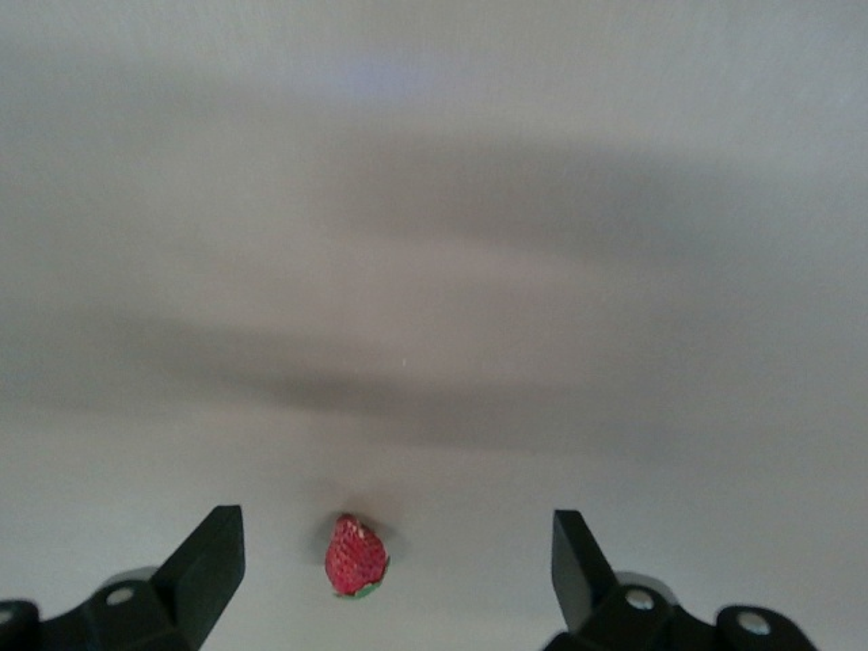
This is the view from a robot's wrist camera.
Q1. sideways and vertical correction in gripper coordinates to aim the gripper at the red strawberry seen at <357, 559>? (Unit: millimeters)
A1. 26 mm to the left, 60 mm down

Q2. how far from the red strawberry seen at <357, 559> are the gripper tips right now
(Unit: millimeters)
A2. 102 mm

